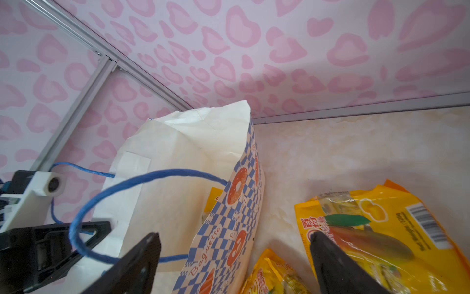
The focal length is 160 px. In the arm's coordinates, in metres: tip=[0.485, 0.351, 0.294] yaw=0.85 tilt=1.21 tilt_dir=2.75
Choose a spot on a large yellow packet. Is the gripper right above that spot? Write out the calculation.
Large yellow packet: pixel (381, 225)
Spot straight below the gripper: (342, 261)
Gap right in the picture ≈ 0.069 m
Gap up in the picture ≈ 0.034 m
Picture right, in the arm's axes = (cos(yaw), sin(yaw)) = (cos(0.85), sin(0.85)) = (0.660, 0.751)
Picture up, in the arm's axes = (-sin(yaw), cos(yaw)) = (-0.751, 0.660)
Move = gap right * picture right + gap up * picture up = 0.069 * (0.660, 0.751) + 0.034 * (-0.751, 0.660) = (0.020, 0.074) m
Goal = tip + move = (0.485, 0.351) + (0.020, 0.074) = (0.505, 0.425) m
Length of the move = sqrt(0.020^2 + 0.074^2) = 0.077 m
Lined up (within 0.02 m)? 0.077 >= 0.02, so no
